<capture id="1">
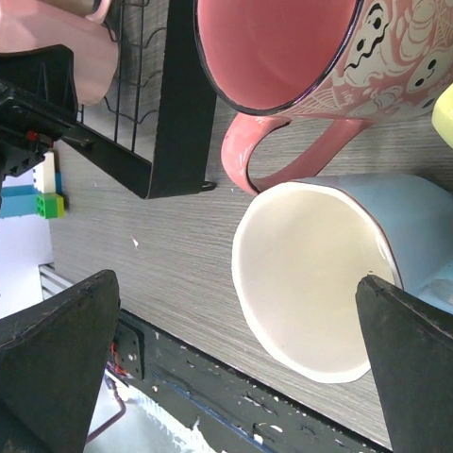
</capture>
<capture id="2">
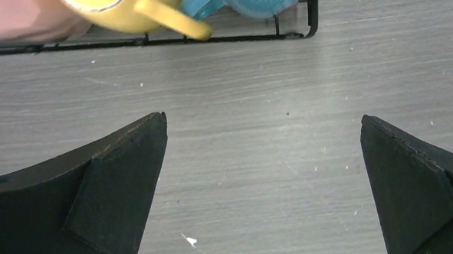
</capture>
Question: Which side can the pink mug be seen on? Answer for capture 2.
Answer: left

